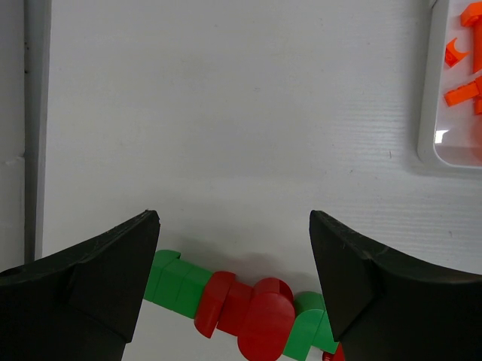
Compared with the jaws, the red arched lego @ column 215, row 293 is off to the left.
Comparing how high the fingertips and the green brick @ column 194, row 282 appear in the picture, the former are higher.
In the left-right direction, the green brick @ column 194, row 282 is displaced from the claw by 1.3 inches to the left.
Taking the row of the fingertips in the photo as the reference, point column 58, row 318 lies below it.
